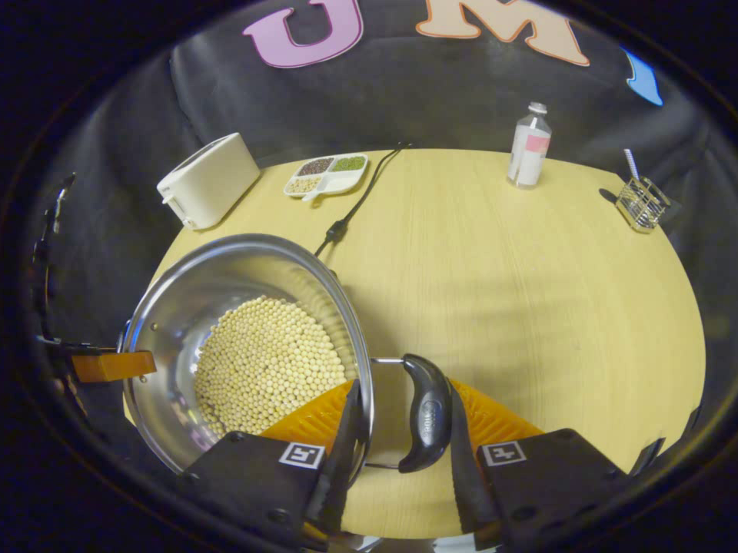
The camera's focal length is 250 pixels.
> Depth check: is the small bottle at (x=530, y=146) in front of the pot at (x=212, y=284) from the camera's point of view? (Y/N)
N
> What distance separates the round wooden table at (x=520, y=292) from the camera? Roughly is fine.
I'd say 27 cm.
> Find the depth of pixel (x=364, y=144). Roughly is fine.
It's roughly 55 cm from the lens.
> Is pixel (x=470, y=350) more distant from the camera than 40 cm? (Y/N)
N
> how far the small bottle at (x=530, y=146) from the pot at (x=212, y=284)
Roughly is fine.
My estimate is 51 cm.
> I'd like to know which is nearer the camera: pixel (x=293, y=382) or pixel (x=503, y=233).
It's pixel (x=293, y=382).
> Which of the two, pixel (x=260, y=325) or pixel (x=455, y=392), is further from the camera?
Pixel (x=260, y=325) is the more distant one.
